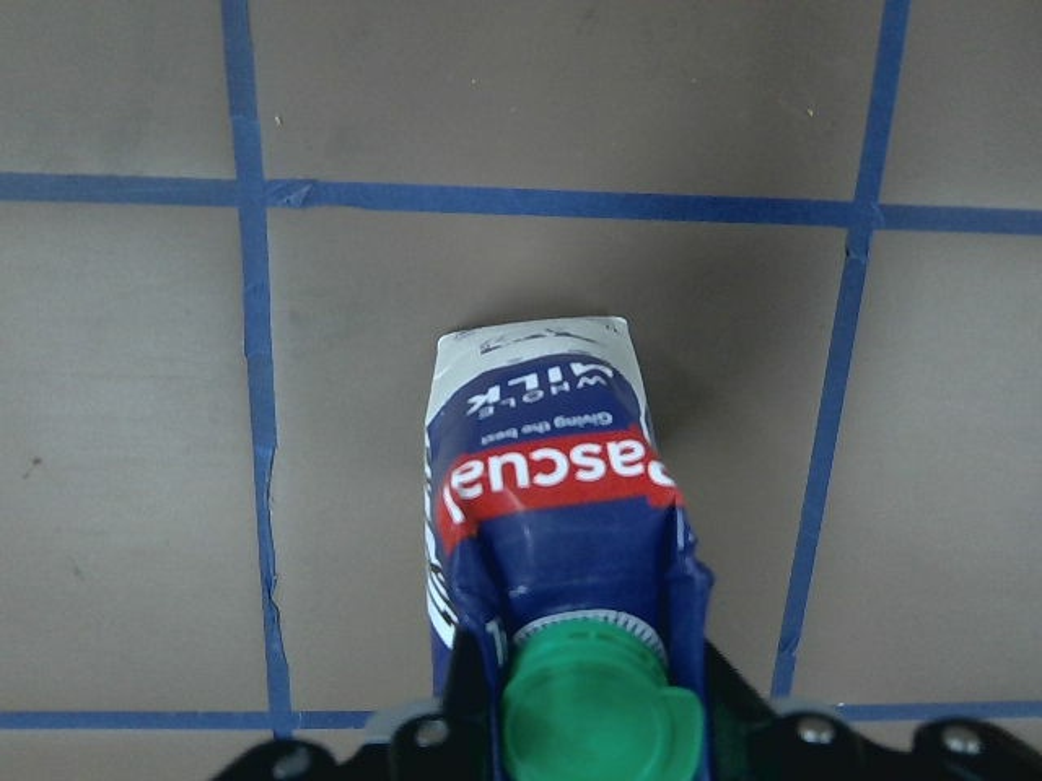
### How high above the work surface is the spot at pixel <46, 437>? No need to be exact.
0 mm

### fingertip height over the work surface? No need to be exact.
162 mm

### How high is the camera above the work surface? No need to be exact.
297 mm

